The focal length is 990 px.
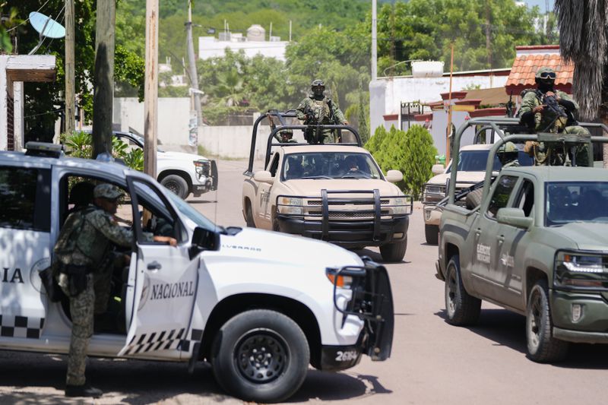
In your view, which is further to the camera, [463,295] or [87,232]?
[463,295]

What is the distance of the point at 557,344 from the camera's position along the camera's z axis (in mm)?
8445

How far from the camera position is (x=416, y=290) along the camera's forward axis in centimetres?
1298

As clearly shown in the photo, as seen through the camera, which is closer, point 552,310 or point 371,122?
point 552,310

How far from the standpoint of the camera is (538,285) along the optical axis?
863 centimetres

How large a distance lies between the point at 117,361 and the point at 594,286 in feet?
13.5

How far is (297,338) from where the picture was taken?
700 centimetres

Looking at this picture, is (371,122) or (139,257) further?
(371,122)

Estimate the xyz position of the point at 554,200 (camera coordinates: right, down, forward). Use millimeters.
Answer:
(2314, -14, 9133)

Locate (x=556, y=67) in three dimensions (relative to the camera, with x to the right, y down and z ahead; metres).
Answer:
(7.84, -4.20, 30.66)

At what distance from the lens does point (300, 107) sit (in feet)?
59.7

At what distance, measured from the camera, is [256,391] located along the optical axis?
7.06 meters

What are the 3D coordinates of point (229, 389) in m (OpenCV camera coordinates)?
(-0.53, 1.34, 7.10)

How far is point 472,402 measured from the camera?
7363 millimetres

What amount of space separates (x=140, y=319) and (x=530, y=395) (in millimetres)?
3031

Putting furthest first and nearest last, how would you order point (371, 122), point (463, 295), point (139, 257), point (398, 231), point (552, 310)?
point (371, 122) → point (398, 231) → point (463, 295) → point (552, 310) → point (139, 257)

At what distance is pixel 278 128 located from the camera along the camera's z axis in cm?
1667

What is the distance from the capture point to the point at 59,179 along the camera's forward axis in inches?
281

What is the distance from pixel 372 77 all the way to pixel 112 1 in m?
37.6

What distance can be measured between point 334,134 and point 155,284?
12.1 m

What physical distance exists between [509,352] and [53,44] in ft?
81.6

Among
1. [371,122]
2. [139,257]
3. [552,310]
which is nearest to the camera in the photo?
[139,257]

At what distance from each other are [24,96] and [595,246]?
23.6 metres
